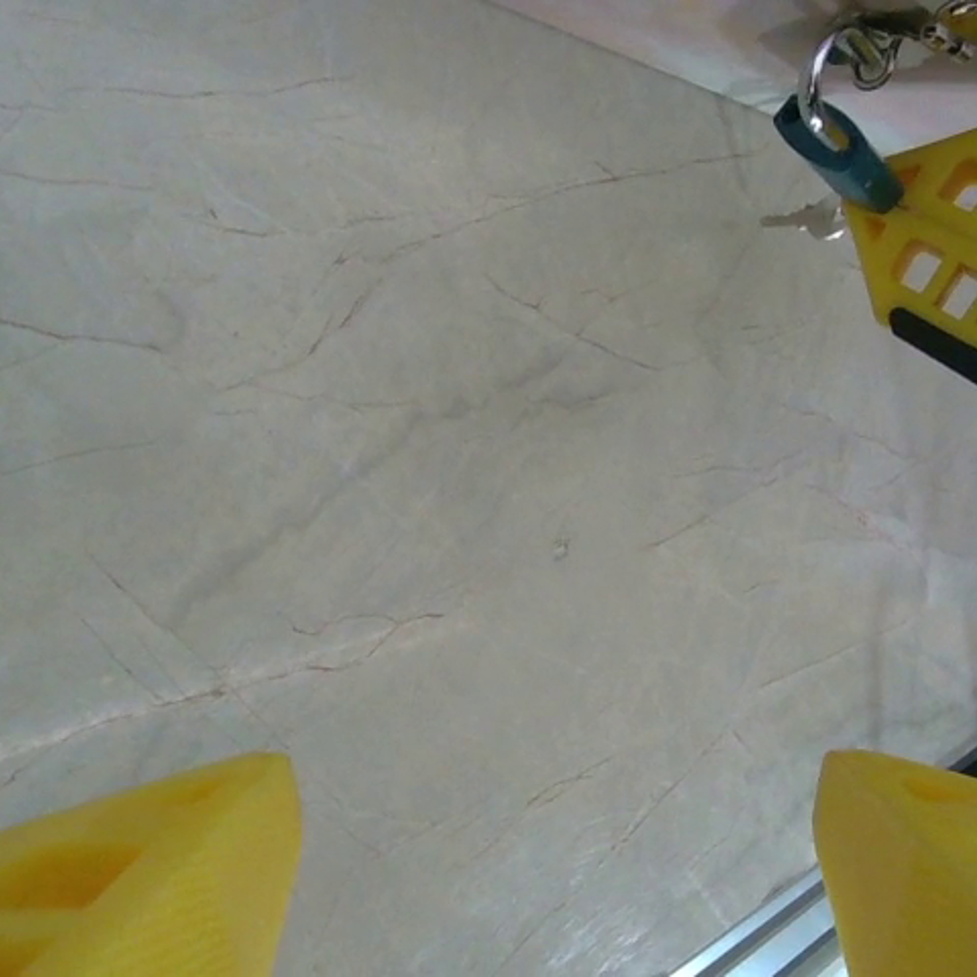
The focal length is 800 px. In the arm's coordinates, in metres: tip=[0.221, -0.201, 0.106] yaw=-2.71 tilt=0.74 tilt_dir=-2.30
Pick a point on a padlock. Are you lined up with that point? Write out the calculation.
Padlock: at (839, 153)
Spot straight below the gripper: (266, 605)
Gap right in the image ≈ 0.105 m
Gap up in the image ≈ 0.090 m
Image right, in the arm's axes = (cos(yaw), sin(yaw)) = (cos(-2.71), sin(-2.71)) = (-0.908, -0.418)
Image up, in the arm's axes = (-sin(yaw), cos(yaw)) = (0.418, -0.908)
Move = gap right × image right + gap up × image up = 0.105 × (-0.908, -0.418) + 0.090 × (0.418, -0.908) = (-0.058, -0.126) m
New position = tip + move = (0.221, -0.201) + (-0.058, -0.126) = (0.163, -0.327) m
Distance to move = √((-0.058)² + (-0.126)²) = 0.139 m
Lined up (within 0.02 m)? 0.139 ≥ 0.02, so no
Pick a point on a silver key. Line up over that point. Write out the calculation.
Silver key: at (821, 218)
Spot straight below the gripper: (266, 605)
Gap right in the image ≈ 0.180 m
Gap up in the image ≈ 0.090 m
Image right, in the arm's axes = (cos(yaw), sin(yaw)) = (cos(-2.71), sin(-2.71)) = (-0.908, -0.418)
Image up, in the arm's axes = (-sin(yaw), cos(yaw)) = (0.418, -0.908)
Move = gap right × image right + gap up × image up = 0.180 × (-0.908, -0.418) + 0.090 × (0.418, -0.908) = (-0.126, -0.157) m
New position = tip + move = (0.221, -0.201) + (-0.126, -0.157) = (0.095, -0.358) m
Distance to move = √((-0.126)² + (-0.157)²) = 0.201 m
Already lined up (within 0.02 m)? 0.201 ≥ 0.02, so no
